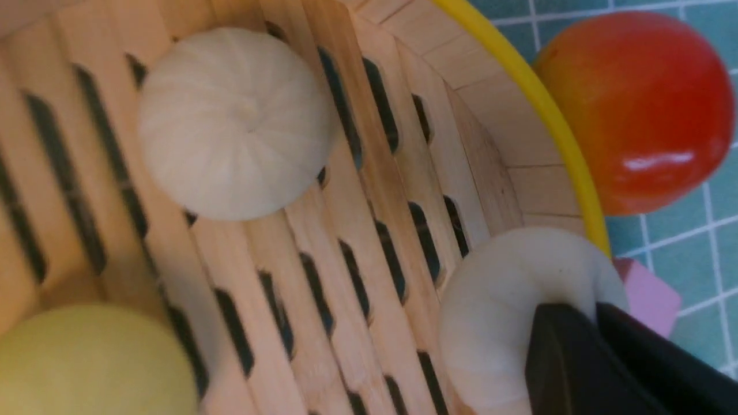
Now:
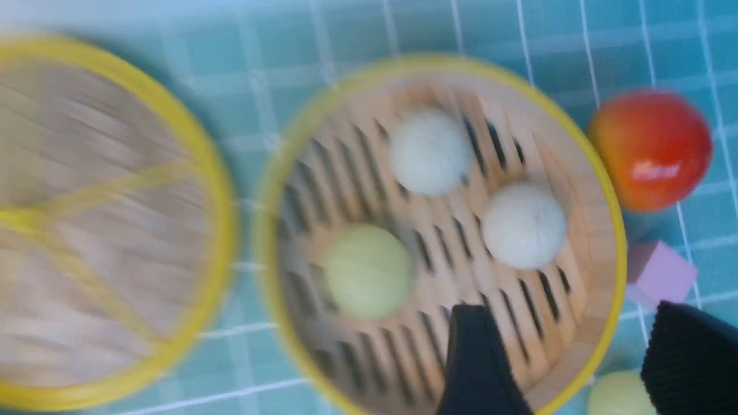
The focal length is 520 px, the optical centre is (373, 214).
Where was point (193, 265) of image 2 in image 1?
out of view
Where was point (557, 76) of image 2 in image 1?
out of view
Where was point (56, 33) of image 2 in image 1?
out of view
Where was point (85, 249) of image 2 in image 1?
out of view
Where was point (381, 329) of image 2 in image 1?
out of view
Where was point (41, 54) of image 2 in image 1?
out of view
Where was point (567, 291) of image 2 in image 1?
hidden
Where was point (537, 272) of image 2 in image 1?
hidden
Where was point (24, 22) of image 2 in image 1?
out of view
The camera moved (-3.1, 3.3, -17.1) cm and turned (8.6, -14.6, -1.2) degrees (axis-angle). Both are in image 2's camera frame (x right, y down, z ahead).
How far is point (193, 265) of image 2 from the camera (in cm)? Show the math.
In image 1: out of view, so can't triangulate
Depth by eye ≈ 32.1 cm
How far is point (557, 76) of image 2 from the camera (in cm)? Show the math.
In image 1: out of view, so can't triangulate
Depth by eye ≈ 37.9 cm
